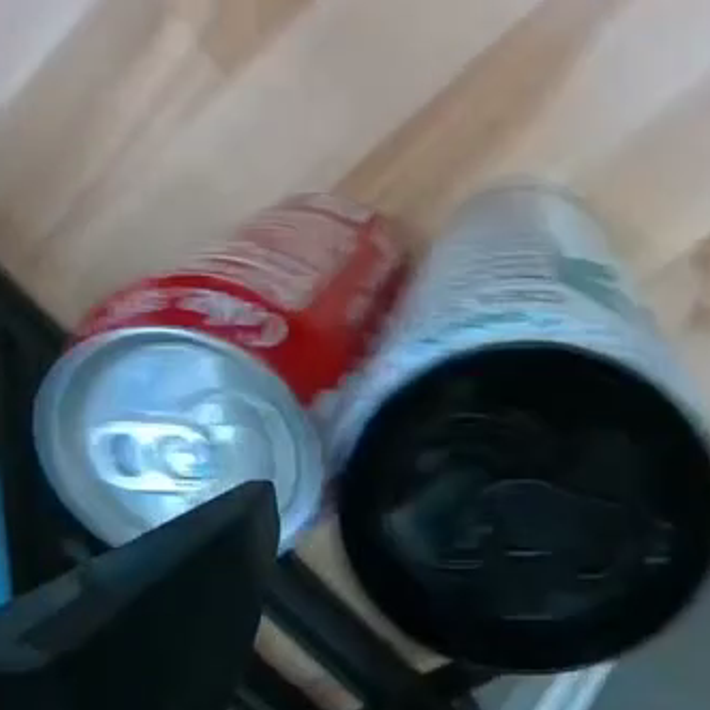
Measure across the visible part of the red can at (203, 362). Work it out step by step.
Physical size: about 4.8 cm
Endpoints: (87, 319), (316, 404)
Apparent size = sqrt((316 - 87)^2 + (404 - 319)^2) = 244 px
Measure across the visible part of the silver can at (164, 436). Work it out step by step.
Physical size: about 5.8 cm
Endpoints: (34, 433), (316, 440)
Apparent size = sqrt((316 - 34)^2 + (440 - 433)^2) = 282 px
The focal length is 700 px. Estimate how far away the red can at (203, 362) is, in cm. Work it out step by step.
Depth = focal length * physical size / apparent size = 700 * 4.8 / 244 = 13.8 cm
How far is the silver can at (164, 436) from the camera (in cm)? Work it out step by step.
Depth = focal length * physical size / apparent size = 700 * 5.8 / 282 = 14.4 cm
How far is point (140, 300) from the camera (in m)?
0.134
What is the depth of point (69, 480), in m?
0.142
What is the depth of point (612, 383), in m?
0.092
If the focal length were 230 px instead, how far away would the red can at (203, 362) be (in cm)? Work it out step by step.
Depth = focal length * physical size / apparent size = 230 * 4.8 / 244 = 4.5 cm
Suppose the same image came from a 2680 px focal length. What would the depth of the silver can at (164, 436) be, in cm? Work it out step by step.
Depth = focal length * physical size / apparent size = 2680 * 5.8 / 282 = 55.1 cm
